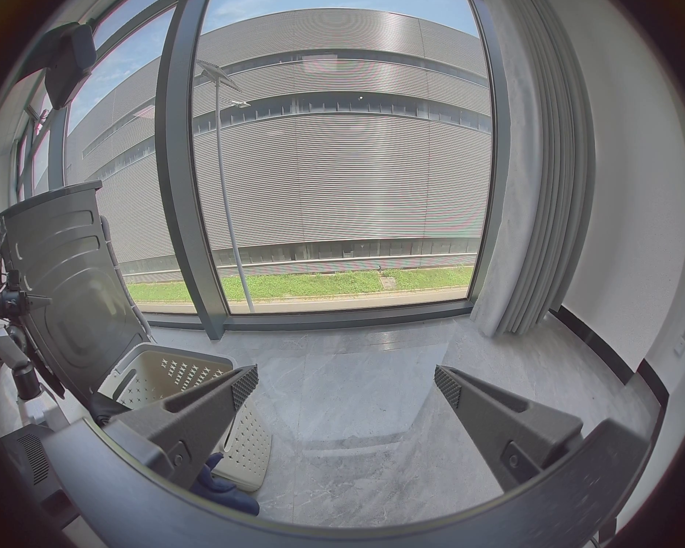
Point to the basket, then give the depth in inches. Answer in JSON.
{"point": [176, 372], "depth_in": 16}
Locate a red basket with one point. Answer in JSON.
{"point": null}
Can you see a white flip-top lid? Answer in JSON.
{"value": false}
